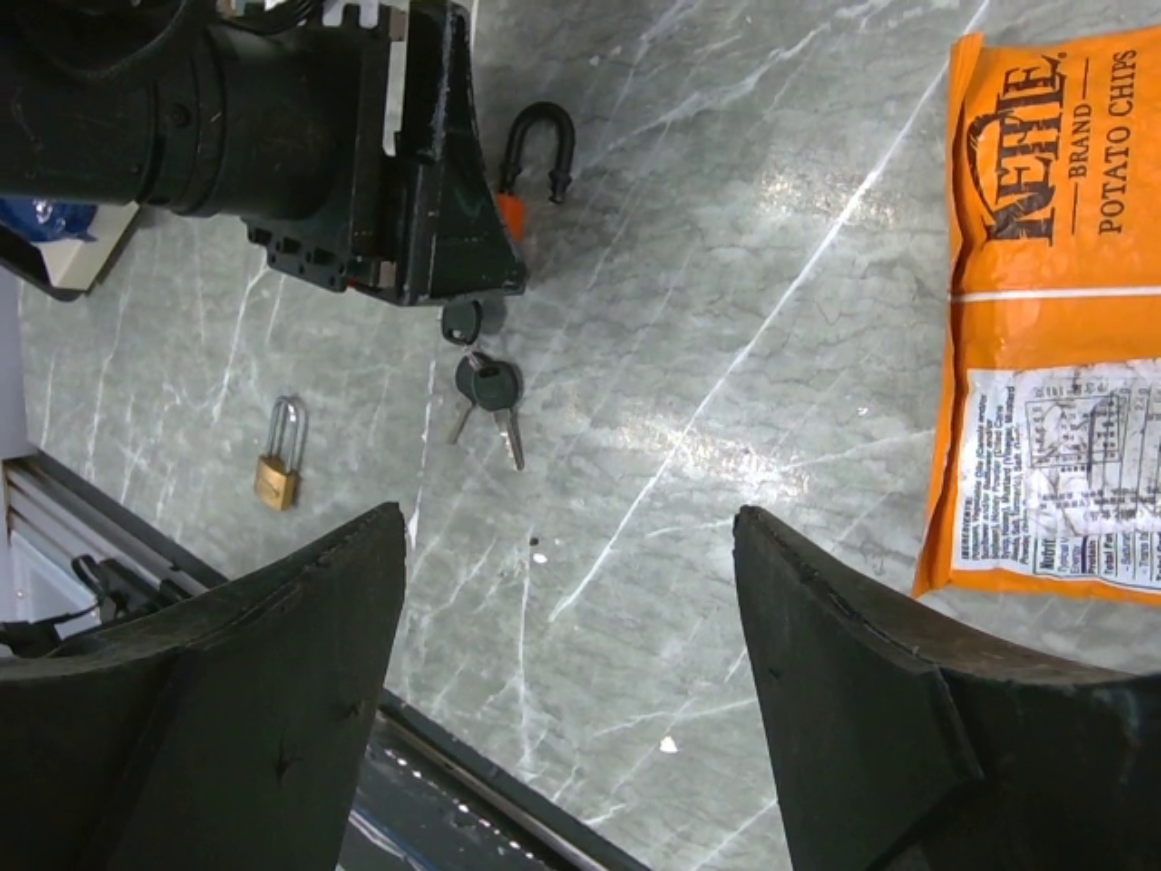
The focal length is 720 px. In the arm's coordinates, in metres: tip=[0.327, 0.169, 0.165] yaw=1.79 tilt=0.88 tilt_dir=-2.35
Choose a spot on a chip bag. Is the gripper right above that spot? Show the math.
Chip bag: pixel (1062, 309)
Spot straight below the gripper: (800, 422)
Error right in the image ≈ 0.082 m
Error up in the image ≈ 0.043 m
Image right, in the arm's axes = (cos(yaw), sin(yaw)) = (cos(1.79), sin(1.79)) = (-0.217, 0.976)
Image up, in the arm's axes = (-sin(yaw), cos(yaw)) = (-0.976, -0.217)
Move = error right × image right + error up × image up = 0.082 × (-0.217, 0.976) + 0.043 × (-0.976, -0.217) = (-0.060, 0.071) m
Goal = tip + move = (0.327, 0.169) + (-0.060, 0.071) = (0.267, 0.240) m
Distance to move = √((-0.060)² + 0.071²) = 0.093 m
Lined up (within 0.02 m)? 0.093 ≥ 0.02, so no
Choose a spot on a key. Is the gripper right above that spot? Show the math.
Key: pixel (463, 322)
Spot straight below the gripper: (800, 422)
Error right in the image ≈ -0.164 m
Error up in the image ≈ 0.038 m
Image right, in the arm's axes = (cos(yaw), sin(yaw)) = (cos(1.79), sin(1.79)) = (-0.217, 0.976)
Image up, in the arm's axes = (-sin(yaw), cos(yaw)) = (-0.976, -0.217)
Move = error right × image right + error up × image up = -0.164 × (-0.217, 0.976) + 0.038 × (-0.976, -0.217) = (-0.001, -0.168) m
Goal = tip + move = (0.327, 0.169) + (-0.001, -0.168) = (0.326, 0.001) m
Distance to move = √((-0.001)² + (-0.168)²) = 0.168 m
Lined up (within 0.02 m)? 0.168 ≥ 0.02, so no
